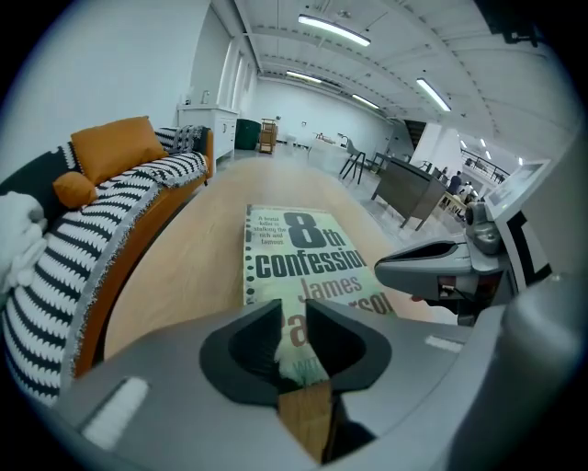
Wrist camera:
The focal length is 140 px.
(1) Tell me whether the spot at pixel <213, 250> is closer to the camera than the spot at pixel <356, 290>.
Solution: Nope.
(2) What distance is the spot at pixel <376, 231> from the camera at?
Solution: 34.1 cm.
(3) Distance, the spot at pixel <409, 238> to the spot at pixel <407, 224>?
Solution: 55.9 cm.
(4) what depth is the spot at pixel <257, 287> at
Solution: 12.8 cm.
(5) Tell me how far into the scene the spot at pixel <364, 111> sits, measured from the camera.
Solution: 421.4 cm.
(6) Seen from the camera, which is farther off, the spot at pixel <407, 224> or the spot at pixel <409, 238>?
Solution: The spot at pixel <407, 224>.
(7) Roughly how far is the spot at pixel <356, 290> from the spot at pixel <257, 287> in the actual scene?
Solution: 11.4 cm.
